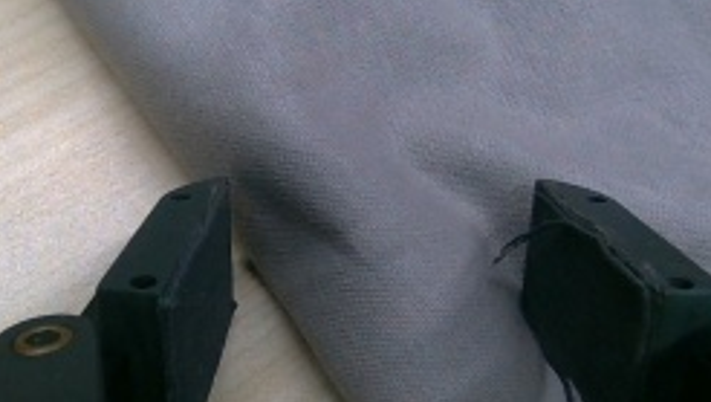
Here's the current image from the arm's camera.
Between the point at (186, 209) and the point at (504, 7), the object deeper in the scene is the point at (504, 7).
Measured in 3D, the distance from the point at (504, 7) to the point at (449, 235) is 4.7cm.
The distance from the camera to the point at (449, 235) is 9.5cm.
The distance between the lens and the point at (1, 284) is 10.2cm.
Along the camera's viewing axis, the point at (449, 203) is 9.8cm out.
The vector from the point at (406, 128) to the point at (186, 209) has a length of 3.7cm.
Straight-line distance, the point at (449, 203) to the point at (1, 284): 7.5cm.
